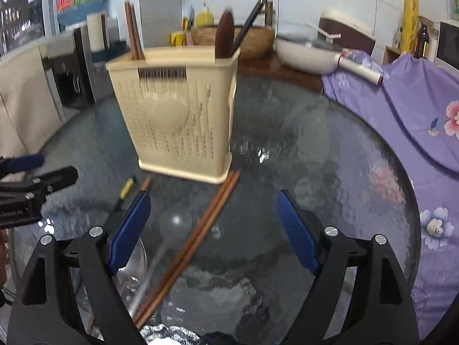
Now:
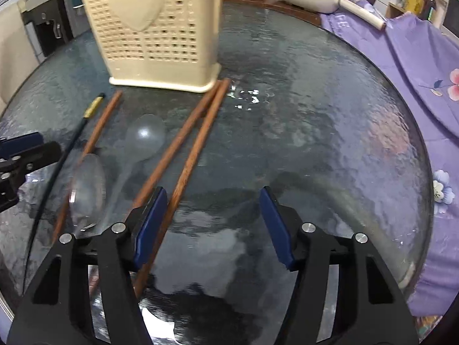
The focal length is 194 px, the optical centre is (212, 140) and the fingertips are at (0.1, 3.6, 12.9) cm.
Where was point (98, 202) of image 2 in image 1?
[141, 269]
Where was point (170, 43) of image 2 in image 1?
[193, 143]
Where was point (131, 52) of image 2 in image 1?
[159, 145]
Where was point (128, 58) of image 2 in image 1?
[156, 149]
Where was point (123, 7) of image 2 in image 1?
[153, 111]
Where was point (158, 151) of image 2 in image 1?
[187, 234]
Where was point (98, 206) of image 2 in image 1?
[141, 272]
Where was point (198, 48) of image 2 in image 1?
[216, 149]
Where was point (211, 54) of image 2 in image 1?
[225, 150]
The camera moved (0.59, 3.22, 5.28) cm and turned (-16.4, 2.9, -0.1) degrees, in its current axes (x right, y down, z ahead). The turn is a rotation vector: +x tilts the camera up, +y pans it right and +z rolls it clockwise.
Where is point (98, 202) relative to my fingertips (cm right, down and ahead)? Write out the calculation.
Same point in image 1: (141, 269)
Lens distortion: significant, but it mostly cancels in the depth
Without the rotation = (141, 269) rotated by (16.4, -2.9, 0.1) degrees = (140, 202)
Parallax in x = 140 - 98 = 42 px
Pixels from centre = 140 - 212 = -72 px
Depth = (focal length * move right - pixels from centre * move ahead) / parallax = (194 * 0.59 - (-72) * 5.28) / 42 = (114.46 - (-380.16)) / 42 = 494.62 / 42 = 11.8 cm
Right of the camera ~ -8.3 cm
Down from the camera ~ 4.5 cm
From the fingertips = (right, down, depth) - fingertips = (-8.3, 4.5, 11.8) - (0.1, 3.6, 12.9) = (-8.4, 0.9, -1.1) cm
Between the fingers? no
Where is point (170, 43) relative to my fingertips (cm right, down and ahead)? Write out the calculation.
Same point in image 1: (193, 143)
Lens distortion: too large to triangulate
Depth ~ 16.0 cm
Right of the camera ~ -3.9 cm
Down from the camera ~ -8.9 cm
From the fingertips = (right, down, depth) - fingertips = (-3.9, -8.9, 16.0) - (0.1, 3.6, 12.9) = (-4.0, -12.5, 3.1) cm
Between the fingers? no
